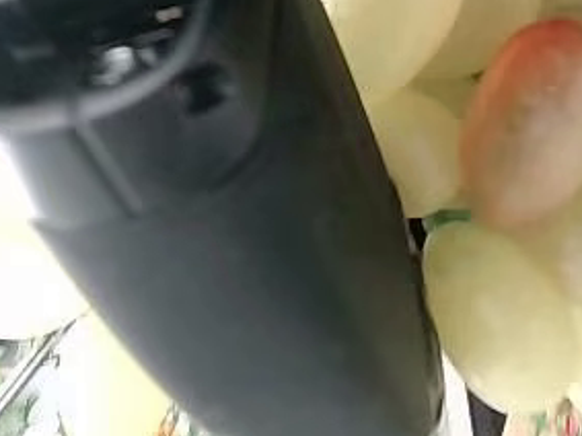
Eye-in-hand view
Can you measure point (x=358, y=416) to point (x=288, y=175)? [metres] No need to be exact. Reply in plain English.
Point (x=288, y=175) lies at a distance from point (x=358, y=416) of about 0.04 m.
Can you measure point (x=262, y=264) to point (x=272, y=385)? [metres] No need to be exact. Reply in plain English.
Point (x=272, y=385) lies at a distance from point (x=262, y=264) of about 0.02 m.
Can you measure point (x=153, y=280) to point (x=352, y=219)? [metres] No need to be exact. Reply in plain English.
Point (x=352, y=219) lies at a distance from point (x=153, y=280) of about 0.02 m.
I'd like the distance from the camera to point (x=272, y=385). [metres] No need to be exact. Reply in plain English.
As far as I can tell, point (x=272, y=385) is 0.08 m from the camera.
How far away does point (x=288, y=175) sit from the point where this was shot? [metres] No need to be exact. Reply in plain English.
The camera is separated from point (x=288, y=175) by 0.06 m.
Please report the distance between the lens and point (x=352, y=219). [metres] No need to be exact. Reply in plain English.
From where the picture was taken, point (x=352, y=219) is about 0.07 m away.
